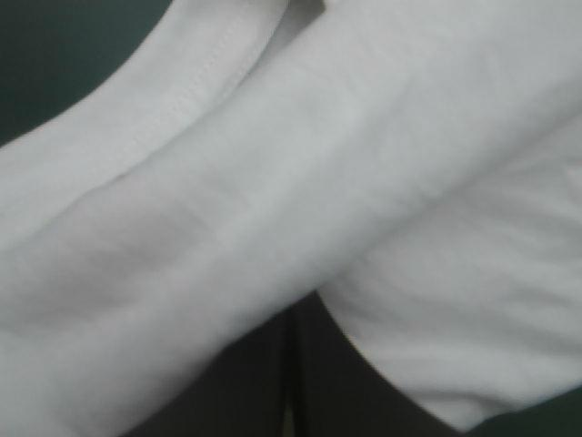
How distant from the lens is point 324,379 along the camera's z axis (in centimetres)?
7.4

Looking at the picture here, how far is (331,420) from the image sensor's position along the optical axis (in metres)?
0.06

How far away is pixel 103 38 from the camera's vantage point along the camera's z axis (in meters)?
0.11

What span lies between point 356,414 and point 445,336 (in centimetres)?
6.5

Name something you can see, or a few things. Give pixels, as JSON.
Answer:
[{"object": "T-shirt", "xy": [274, 209]}]

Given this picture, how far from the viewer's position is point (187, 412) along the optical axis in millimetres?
64

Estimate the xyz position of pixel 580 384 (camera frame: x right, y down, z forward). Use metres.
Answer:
(0.083, 0.053, 0.128)

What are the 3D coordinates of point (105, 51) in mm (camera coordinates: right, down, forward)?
(-46, -37, 115)

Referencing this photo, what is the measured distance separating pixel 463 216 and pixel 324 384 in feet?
0.22

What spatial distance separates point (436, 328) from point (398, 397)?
0.06 metres

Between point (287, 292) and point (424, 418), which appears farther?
point (287, 292)

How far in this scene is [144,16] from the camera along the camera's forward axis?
116 millimetres

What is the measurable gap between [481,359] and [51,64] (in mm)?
134

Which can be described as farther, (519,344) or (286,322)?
(519,344)

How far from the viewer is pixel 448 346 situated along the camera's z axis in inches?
4.69

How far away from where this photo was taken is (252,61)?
0.371ft

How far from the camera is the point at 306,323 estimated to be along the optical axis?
0.09m

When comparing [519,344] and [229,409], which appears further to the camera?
[519,344]
